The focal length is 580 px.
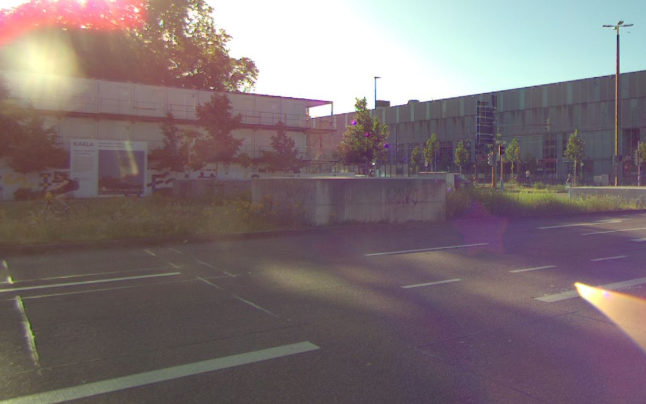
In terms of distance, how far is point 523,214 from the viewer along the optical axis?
16.4 meters

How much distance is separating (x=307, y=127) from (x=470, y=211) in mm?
40470

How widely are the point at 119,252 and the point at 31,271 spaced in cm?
171

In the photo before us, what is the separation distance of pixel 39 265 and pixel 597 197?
640 inches

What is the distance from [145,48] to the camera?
62.1 m

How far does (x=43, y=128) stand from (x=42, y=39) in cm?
2115

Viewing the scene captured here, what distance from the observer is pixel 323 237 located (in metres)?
11.6

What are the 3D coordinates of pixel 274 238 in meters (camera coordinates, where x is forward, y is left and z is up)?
(11.49, 0.89, -0.66)

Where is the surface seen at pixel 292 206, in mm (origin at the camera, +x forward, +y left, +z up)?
(13638, 656, -77)

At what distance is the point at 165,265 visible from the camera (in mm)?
8799

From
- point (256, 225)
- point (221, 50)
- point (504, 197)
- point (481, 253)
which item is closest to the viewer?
point (481, 253)

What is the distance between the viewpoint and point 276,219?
1412 cm

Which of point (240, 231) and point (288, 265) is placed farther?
point (240, 231)

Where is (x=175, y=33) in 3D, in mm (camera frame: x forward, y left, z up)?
(55856, 13339, 15007)

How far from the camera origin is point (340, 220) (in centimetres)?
1363

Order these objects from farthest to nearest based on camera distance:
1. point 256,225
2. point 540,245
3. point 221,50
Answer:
point 221,50, point 256,225, point 540,245

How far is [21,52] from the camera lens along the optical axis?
206 feet

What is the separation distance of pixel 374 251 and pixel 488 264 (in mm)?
2068

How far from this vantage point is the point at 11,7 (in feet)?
191

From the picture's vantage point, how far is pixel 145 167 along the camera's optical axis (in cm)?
4652

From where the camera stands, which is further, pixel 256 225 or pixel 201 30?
pixel 201 30

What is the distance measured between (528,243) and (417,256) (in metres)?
2.78

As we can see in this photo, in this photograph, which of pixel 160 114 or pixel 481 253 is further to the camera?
pixel 160 114
